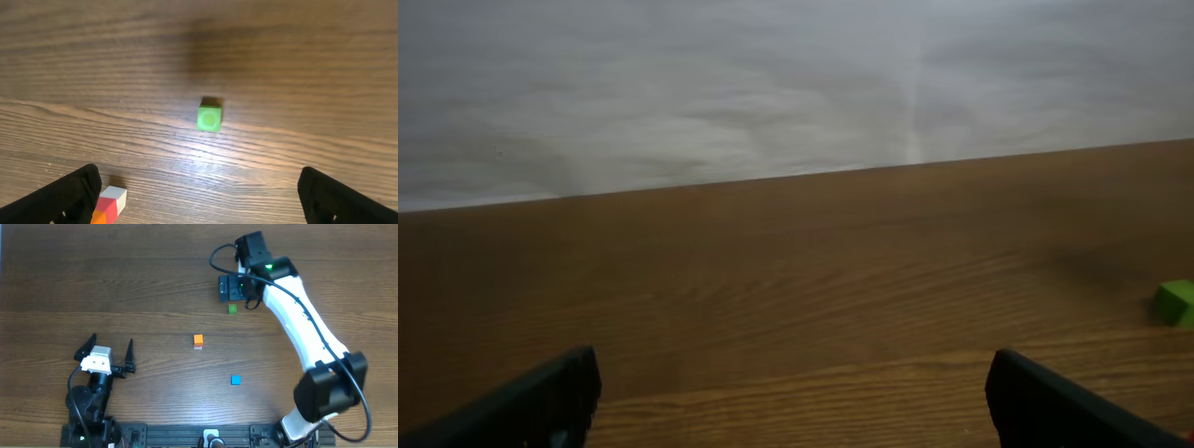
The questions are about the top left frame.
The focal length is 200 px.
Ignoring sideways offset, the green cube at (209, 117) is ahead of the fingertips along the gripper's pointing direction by 11.9 centimeters.
